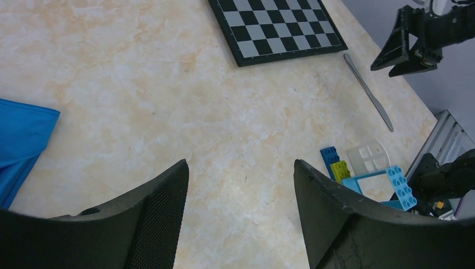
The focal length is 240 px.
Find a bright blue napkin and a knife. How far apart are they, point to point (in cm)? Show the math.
Bright blue napkin: at (28, 120), depth ≈ 28.6 cm
Knife: at (347, 57), depth ≈ 61.2 cm
Gap across the image ≈ 55.2 cm
Depth gap = 61.2 − 28.6 = 32.6 cm
Straight-line distance = √(gap across the image² + depth gap²) = √(55.2² + 32.6²) = 64.1 cm
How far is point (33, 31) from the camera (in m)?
0.345
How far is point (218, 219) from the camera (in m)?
0.355
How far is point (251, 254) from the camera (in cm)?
35.6
